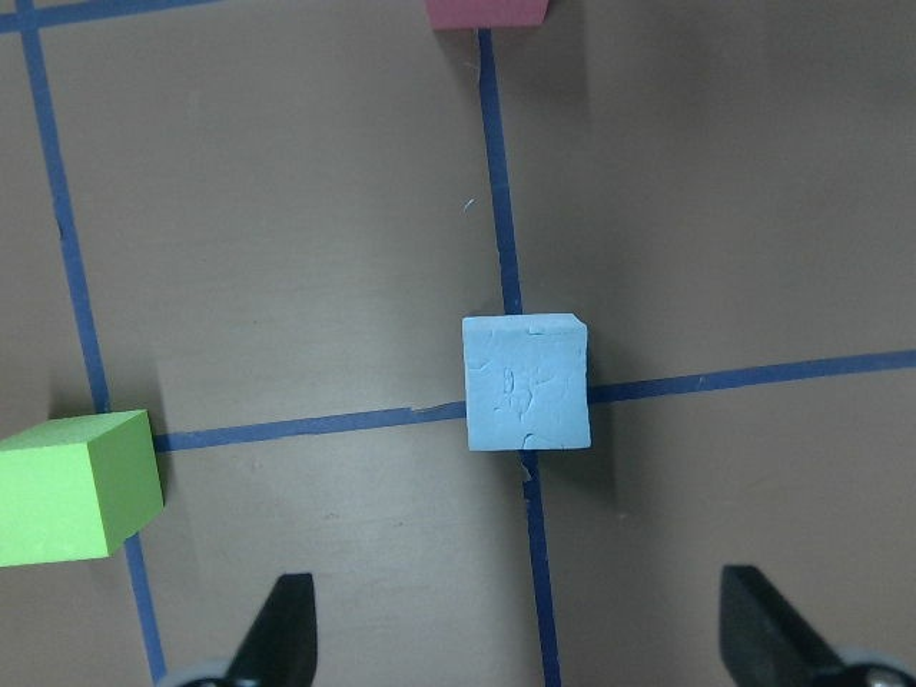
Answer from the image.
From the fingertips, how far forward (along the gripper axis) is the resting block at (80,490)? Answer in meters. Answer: 0.163 meters.
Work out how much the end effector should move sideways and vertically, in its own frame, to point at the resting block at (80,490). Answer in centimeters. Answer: 20.2 centimeters to the left; 3.3 centimeters down.
